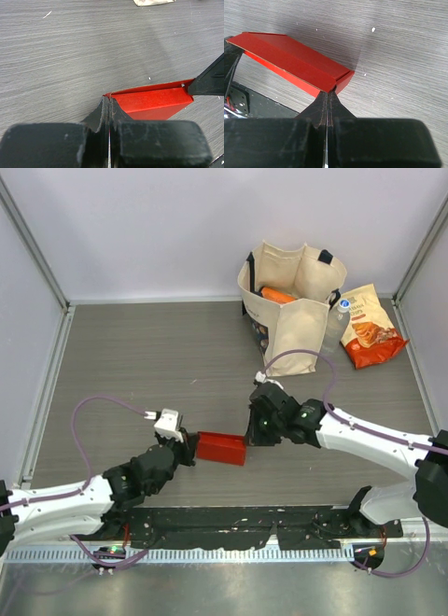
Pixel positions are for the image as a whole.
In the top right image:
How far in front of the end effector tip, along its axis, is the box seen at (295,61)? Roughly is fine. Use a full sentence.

The forward offset of the box seen at (295,61) from the gripper's fingertips along the gripper's axis is 1 in.

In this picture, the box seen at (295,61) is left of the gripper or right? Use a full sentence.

In the photo, the box seen at (295,61) is found to the left of the gripper.

